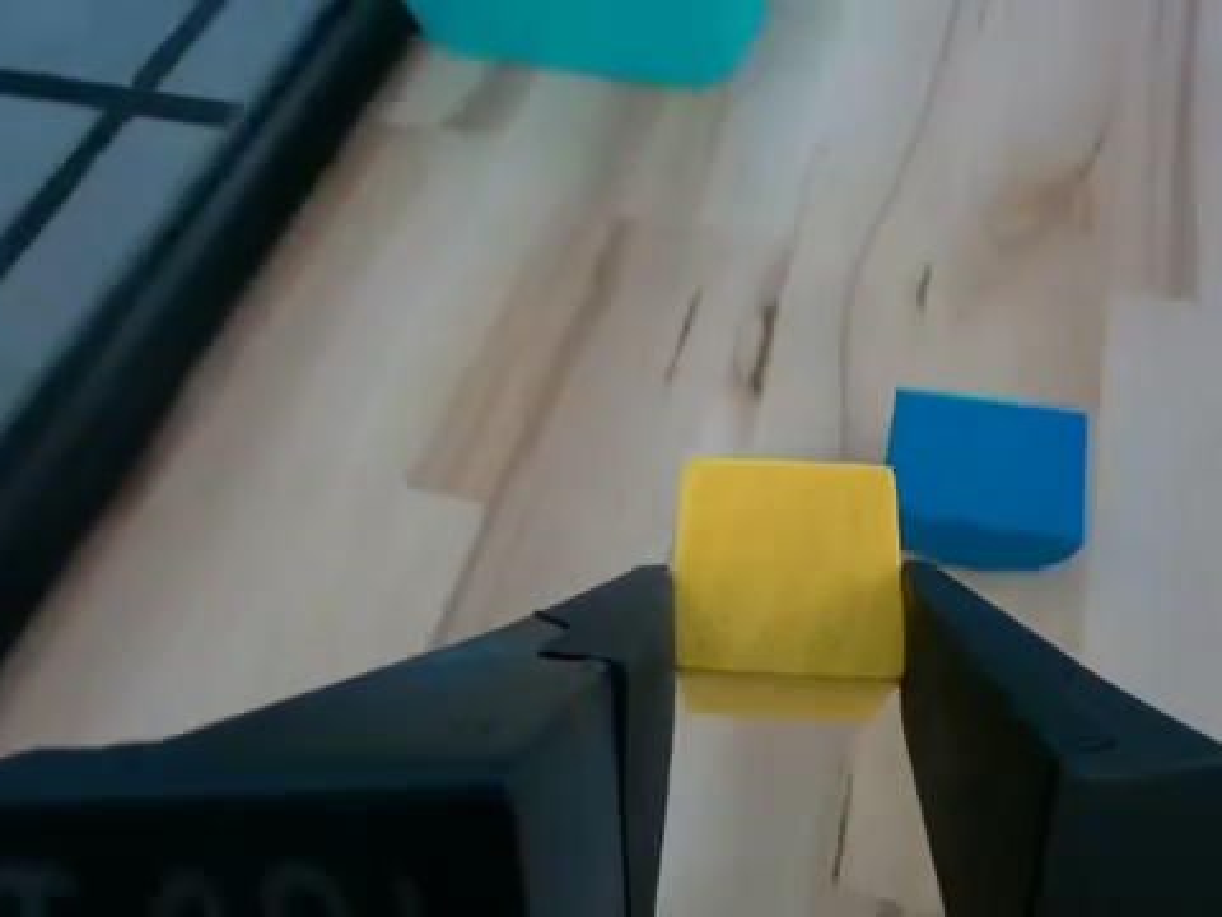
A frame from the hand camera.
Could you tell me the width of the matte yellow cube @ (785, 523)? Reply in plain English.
2.9 centimetres or so.
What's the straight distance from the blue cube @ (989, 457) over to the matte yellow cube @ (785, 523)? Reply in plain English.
approx 7.1 centimetres
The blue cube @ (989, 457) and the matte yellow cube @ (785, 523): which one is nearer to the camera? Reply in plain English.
That would be the matte yellow cube.
